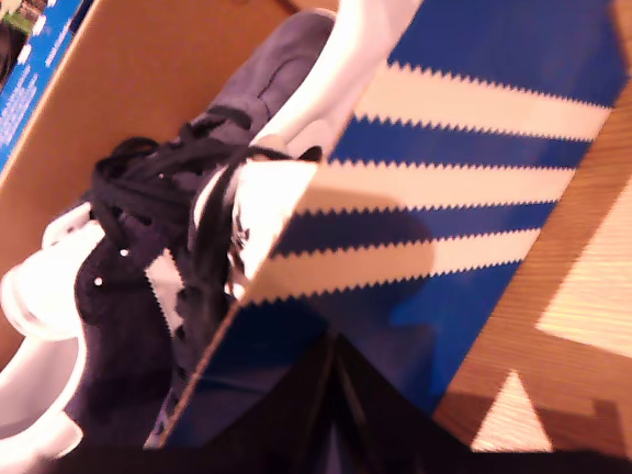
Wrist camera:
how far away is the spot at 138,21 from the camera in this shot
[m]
It's roughly 0.247 metres from the lens.
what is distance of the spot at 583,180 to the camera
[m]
0.192 metres.
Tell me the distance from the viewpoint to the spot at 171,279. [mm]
The spot at 171,279 sits about 204 millimetres away.
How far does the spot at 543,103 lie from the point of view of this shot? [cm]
I'd estimate 15.2 centimetres.
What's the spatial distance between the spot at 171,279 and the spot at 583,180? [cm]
Roughly 16.7 centimetres.
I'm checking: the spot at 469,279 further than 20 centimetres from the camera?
no
